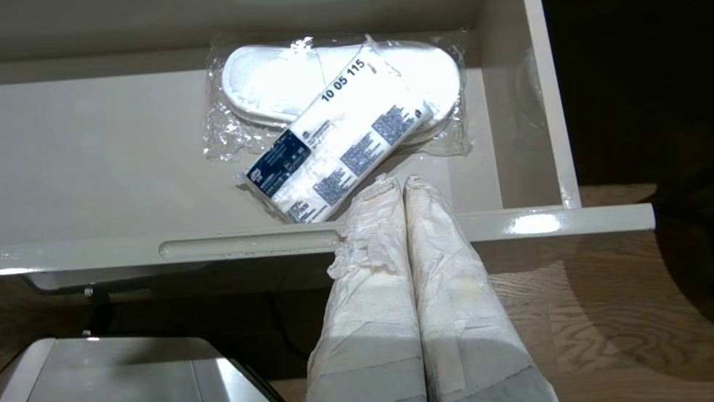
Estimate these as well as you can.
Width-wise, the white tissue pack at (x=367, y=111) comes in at 9.6 cm.
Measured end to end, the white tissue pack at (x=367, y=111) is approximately 19.0 cm.
